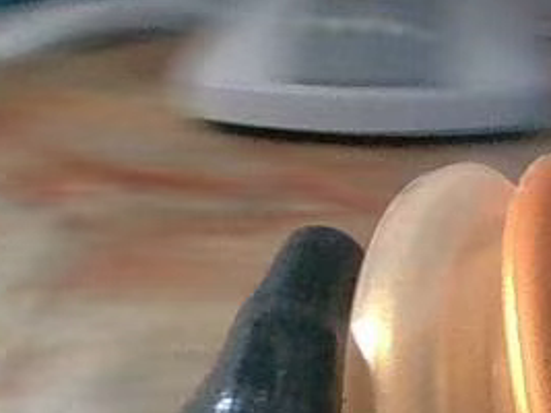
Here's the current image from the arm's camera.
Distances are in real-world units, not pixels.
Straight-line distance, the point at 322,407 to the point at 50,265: 30.8 cm.
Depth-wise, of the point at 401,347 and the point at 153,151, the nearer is the point at 401,347.
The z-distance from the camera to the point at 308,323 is 7.7 cm.
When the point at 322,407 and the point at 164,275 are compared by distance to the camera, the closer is the point at 322,407.
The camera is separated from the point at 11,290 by 34.5 cm.
